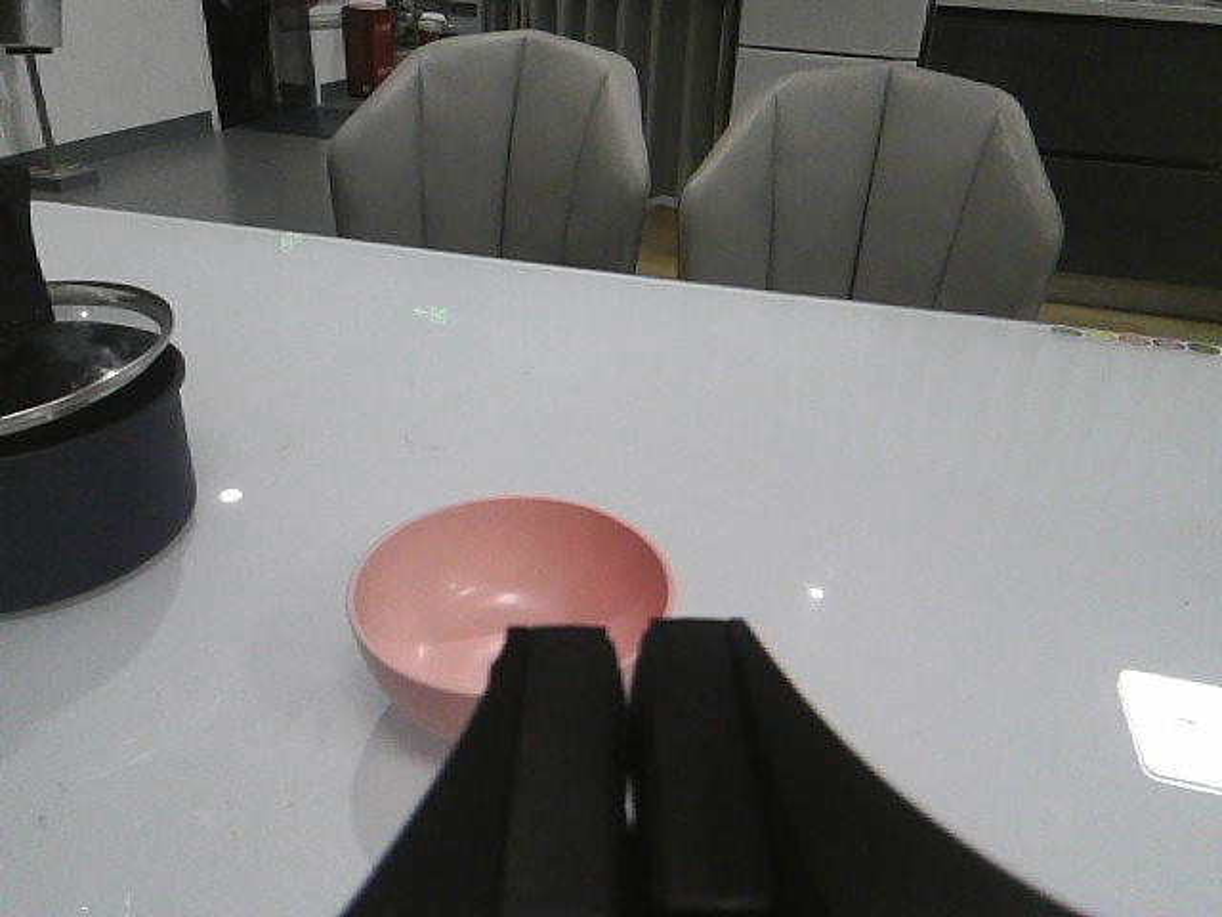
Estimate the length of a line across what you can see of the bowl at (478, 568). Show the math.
Real size ≈ 13.1 cm
Edges: (364, 651), (657, 551)
Size in the image = √((657 - 364)² + (651 - 551)²) = 310 px
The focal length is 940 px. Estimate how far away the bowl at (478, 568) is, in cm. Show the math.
Depth = focal length × real size / size in the image = 940 × 13.1 / 310 = 39.7 cm
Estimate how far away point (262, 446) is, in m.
0.595
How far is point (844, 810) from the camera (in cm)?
7.7
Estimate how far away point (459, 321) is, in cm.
80.3
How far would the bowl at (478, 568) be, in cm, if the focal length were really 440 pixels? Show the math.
Depth = focal length × real size / size in the image = 440 × 13.1 / 310 = 18.6 cm
